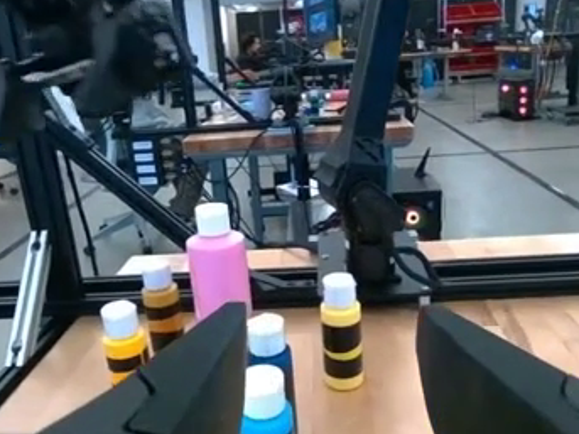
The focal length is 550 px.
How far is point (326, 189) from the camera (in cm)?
60.2
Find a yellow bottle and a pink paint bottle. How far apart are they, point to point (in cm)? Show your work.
Yellow bottle: at (125, 336), depth ≈ 43.2 cm
Pink paint bottle: at (218, 277), depth ≈ 45.0 cm
Difference across the image ≈ 8.4 cm
Depth difference = 45.0 − 43.2 = 1.8 cm
Total distance = √(difference across the image² + depth difference²) = √(8.4² + 1.8²) = 8.6 cm
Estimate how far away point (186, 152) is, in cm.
189.9
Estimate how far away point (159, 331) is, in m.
0.53
